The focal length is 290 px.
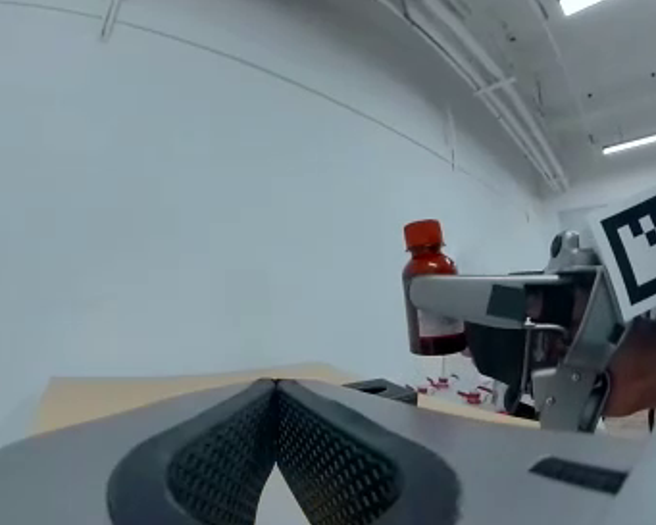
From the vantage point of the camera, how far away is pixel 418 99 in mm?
2137

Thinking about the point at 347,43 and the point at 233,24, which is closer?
the point at 233,24

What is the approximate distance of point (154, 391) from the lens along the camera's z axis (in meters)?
0.710

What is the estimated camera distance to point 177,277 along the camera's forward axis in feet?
3.061

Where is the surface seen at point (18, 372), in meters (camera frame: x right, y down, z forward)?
(-0.928, 0.374, 0.568)

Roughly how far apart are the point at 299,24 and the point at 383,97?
74.5cm

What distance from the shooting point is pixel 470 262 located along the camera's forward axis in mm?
2426

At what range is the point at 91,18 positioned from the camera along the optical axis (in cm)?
67.9

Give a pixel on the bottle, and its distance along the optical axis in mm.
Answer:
(435,327), 234 mm

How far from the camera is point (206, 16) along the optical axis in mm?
1017

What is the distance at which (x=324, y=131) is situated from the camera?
4.702 ft

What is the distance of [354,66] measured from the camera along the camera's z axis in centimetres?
166.2

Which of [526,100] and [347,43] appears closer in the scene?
[347,43]

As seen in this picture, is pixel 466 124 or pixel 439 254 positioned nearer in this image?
pixel 439 254

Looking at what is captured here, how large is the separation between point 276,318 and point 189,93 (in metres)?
1.010

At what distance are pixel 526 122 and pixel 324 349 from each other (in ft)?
9.736

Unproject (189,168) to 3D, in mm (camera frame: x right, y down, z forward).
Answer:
(-516, -356, 972)

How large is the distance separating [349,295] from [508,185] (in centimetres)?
307.7
